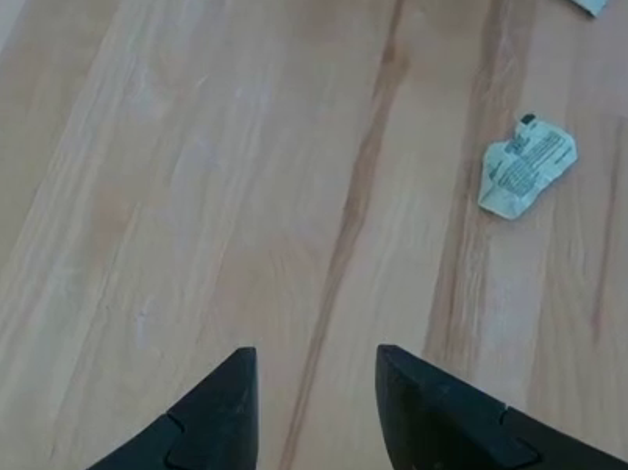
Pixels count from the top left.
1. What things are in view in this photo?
In view are a wood-grained surface, a crumpled printed packet, the corner of another item at the top right edge, and two gripper fingers.
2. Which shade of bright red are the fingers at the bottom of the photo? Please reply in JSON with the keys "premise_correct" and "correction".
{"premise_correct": false, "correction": "The fingers are black, not bright red."}
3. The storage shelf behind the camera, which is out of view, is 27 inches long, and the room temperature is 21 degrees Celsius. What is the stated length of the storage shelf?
27 inches
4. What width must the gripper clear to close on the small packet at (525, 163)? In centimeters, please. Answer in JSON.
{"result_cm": 3.1}
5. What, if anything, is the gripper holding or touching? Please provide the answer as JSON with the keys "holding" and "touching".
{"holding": null, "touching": null}
